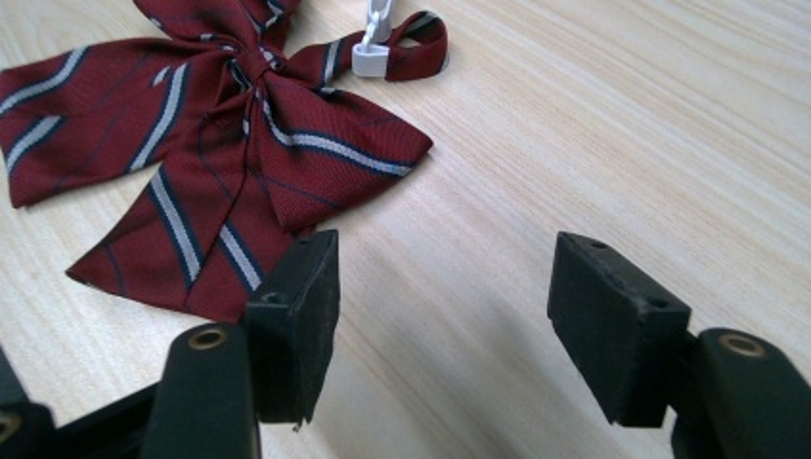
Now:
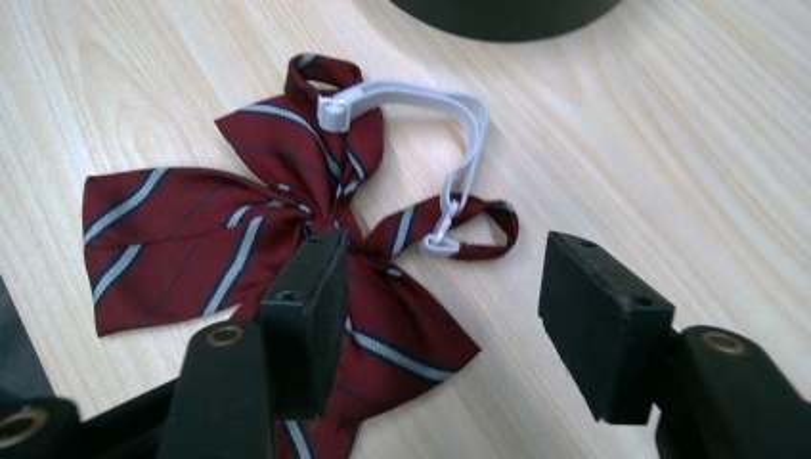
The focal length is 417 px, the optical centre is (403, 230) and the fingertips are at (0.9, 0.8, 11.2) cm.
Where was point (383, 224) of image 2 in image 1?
[309, 51]
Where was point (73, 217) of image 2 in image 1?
out of view
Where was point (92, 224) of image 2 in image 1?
[5, 99]
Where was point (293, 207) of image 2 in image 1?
[217, 49]
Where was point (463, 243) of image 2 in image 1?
[392, 46]
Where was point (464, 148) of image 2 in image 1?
out of view
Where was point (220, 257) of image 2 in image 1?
[149, 114]
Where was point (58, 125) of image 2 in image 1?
out of view
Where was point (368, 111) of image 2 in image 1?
out of view
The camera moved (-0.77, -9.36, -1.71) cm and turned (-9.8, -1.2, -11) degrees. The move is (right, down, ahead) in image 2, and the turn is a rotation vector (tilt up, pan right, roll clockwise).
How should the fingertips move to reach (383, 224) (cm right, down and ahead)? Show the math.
Same point in image 1: (309, 51)
Lens distortion: small
Corrected for the turn = (309, 51) rotated by (9.8, 1.2, 11) degrees = (356, -56)
Shift in y = -56 − 224 = -280 px
Pixels from centre = -56 − 230 = -286 px
Depth = (focal length × move down − pixels from centre × move ahead) / shift = (417 × (-9.36) − (-286) × (-1.71)) / (-280) = (-3903.12 − 489.06) / (-280) = -4392.18 / (-280) = 15.7 cm
Right of the camera = (x − centre x) × depth / focal length = (383 − 403) × 15.7 / 417 = -0.8 cm
Down from the camera = (y − centre y) × depth / focal length = (224 − 230) × 15.7 / 417 = -0.2 cm
From the fingertips = (right, down, depth) − fingertips = (-0.8, -0.2, 15.7) − (0.9, 0.8, 11.2) = (-1.7, -1.0, 4.5) cm
If I closed now, would that point be between the fingertips? no
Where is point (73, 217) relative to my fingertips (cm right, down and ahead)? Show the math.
Same point in image 1: out of view, so can't triangulate
Estimated depth ≈ 16.6 cm
Right of the camera ≈ -13.3 cm
Down from the camera ≈ -0.6 cm
From the fingertips = (right, down, depth) − fingertips = (-13.3, -0.6, 16.6) − (0.9, 0.8, 11.2) = (-14.2, -1.4, 5.4) cm
If I closed now, would that point be between the fingertips? no
